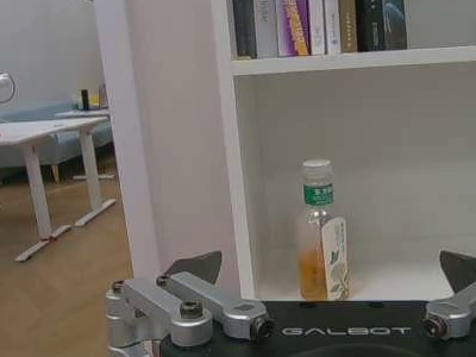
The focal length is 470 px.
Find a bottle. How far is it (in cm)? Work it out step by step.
Location: (320, 230)
Edges: (295, 231), (345, 229)
Span in pixels = √((345 − 295)² + (231 − 229)²) = 50 px
Physical span ≈ 6.8 cm
Distance = focal length × physical span ÷ span in pixels = 470 × 6.8 ÷ 50 = 63.9 cm
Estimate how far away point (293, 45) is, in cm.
62.7
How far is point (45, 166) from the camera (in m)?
4.832
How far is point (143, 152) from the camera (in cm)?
83.5
